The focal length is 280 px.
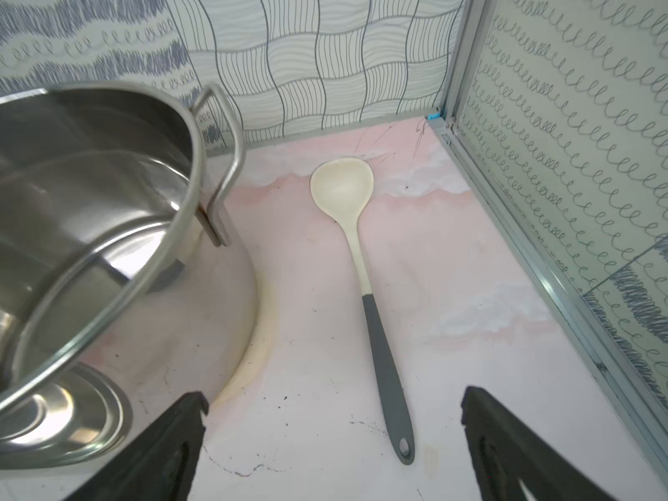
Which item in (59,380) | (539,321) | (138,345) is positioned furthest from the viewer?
(539,321)

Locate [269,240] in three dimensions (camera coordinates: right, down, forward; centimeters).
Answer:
(-8.0, -1.2, 34.5)

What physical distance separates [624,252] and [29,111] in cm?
56.9

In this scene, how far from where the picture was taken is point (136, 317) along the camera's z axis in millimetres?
137

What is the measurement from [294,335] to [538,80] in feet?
1.31

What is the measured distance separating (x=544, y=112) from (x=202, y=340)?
1.416ft

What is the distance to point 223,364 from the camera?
0.23 meters

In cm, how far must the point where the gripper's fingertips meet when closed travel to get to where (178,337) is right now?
11.9

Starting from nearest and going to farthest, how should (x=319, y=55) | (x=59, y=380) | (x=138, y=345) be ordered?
(x=59, y=380), (x=138, y=345), (x=319, y=55)

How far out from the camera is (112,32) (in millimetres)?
326

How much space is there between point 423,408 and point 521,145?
34.5cm

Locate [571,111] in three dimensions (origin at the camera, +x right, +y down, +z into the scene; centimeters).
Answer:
(26.0, -14.3, 30.8)

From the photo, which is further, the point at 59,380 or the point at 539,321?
the point at 539,321

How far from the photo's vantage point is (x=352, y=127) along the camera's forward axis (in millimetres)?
482

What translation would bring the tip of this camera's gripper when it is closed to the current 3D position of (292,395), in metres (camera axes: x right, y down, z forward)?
(-0.037, 0.073, 0.159)

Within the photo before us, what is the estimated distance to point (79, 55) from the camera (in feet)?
1.10

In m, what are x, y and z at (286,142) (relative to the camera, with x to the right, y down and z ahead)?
(-0.077, -0.161, 0.444)

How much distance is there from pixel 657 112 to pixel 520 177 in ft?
0.53

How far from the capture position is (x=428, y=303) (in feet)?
0.97

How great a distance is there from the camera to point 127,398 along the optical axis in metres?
0.16

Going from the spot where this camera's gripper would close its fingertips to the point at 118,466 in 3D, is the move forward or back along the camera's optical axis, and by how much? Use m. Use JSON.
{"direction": "back", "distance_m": 0.032}

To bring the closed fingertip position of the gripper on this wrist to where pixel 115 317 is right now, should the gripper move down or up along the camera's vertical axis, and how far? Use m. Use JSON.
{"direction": "up", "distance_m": 0.022}

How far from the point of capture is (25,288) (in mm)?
294

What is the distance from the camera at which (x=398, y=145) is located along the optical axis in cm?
42.8

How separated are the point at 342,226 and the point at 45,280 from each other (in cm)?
34.0

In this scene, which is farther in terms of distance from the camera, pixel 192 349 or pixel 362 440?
pixel 362 440

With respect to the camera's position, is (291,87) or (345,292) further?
(291,87)
